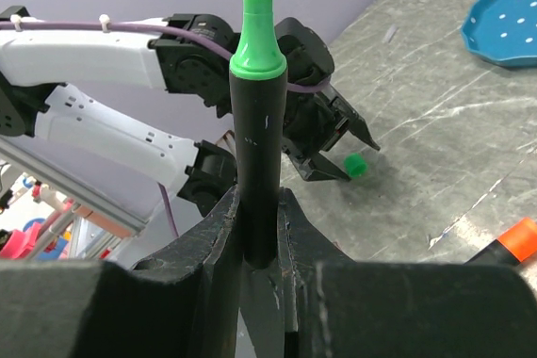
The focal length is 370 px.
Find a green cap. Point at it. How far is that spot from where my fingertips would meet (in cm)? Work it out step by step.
Where the fingertips would meet: at (260, 196), depth ≈ 14.9 cm
Green cap: at (355, 166), depth ≈ 50.8 cm
Ahead = object depth − fingertip depth = 50.8 − 14.9 = 35.9 cm
Right of the fingertips ≈ 11.8 cm
Down from the fingertips ≈ 0.3 cm
Distance = √(ahead² + right² + down²) = √(35.9² + 11.8² + 0.3²) = 37.8 cm
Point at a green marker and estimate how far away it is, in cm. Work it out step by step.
Location: (257, 65)
Edges: (233, 116), (283, 116)
Apparent span = 283 − 233 = 50 px
Real span ≈ 1.4 cm
Distance = focal length × real span ÷ apparent span = 370 × 1.4 ÷ 50 = 10.4 cm
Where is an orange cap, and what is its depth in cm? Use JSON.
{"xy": [525, 237], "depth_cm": 31.8}
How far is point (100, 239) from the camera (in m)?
0.955
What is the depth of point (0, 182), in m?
0.836
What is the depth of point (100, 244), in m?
0.939
